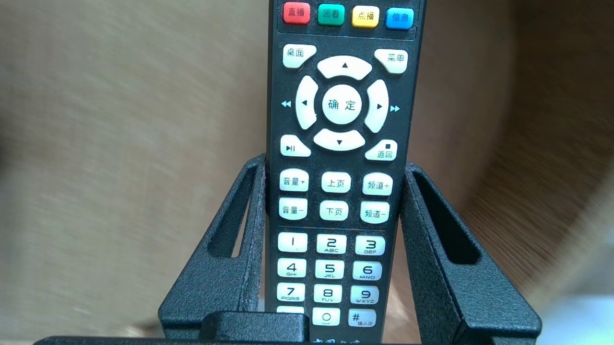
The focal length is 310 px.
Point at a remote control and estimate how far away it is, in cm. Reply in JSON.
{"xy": [344, 42], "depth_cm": 10.3}
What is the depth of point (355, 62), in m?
0.104
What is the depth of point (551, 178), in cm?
22.2
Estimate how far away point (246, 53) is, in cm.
15.5
